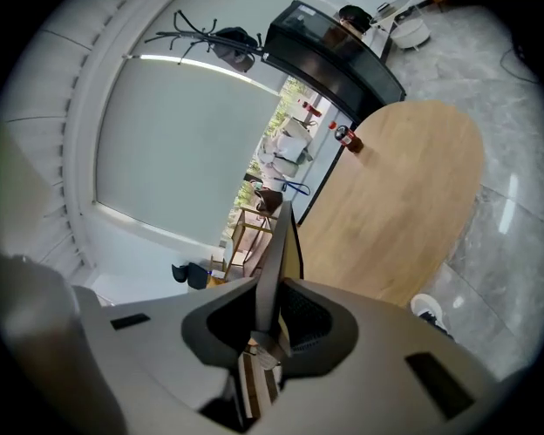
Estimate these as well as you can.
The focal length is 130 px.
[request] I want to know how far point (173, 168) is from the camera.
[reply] 41.3 in
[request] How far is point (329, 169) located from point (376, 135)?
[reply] 30.8 in
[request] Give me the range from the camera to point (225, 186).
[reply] 49.1 in
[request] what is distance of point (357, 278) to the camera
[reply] 12.1 in
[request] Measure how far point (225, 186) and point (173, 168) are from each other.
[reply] 21.7 in
